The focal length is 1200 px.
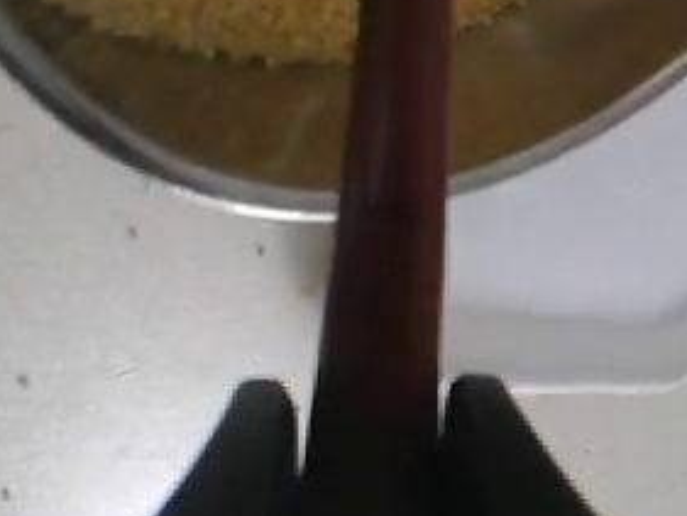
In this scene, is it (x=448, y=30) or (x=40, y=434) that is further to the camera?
(x=40, y=434)

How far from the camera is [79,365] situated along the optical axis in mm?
233

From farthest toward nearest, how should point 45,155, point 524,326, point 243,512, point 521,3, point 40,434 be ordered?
point 524,326 > point 40,434 > point 45,155 > point 521,3 > point 243,512

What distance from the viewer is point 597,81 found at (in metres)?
0.16

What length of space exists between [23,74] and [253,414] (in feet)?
0.12

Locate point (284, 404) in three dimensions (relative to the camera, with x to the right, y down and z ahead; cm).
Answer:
(-0.5, 1.3, 11.1)

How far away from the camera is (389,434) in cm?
10.7

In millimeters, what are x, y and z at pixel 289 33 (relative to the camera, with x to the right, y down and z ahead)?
(-6, -27, 142)

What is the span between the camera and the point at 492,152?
0.487 ft

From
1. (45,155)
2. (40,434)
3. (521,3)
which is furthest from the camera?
(40,434)

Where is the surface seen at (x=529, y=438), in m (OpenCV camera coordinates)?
(0.016, 0.015, 0.105)

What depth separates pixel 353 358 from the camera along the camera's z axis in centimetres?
10.8

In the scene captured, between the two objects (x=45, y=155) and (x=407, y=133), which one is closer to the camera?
(x=407, y=133)

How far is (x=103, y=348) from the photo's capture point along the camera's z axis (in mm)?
233

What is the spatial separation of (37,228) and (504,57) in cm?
8.9

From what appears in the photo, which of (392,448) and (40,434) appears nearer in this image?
(392,448)

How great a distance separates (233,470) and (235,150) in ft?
0.14

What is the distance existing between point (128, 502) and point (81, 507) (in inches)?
0.48

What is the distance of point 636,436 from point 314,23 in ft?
1.03

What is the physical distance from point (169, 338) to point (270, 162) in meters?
0.12

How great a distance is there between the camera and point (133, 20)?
12.5 cm

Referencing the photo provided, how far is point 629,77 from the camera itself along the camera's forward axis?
0.16 meters

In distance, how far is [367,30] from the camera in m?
0.11
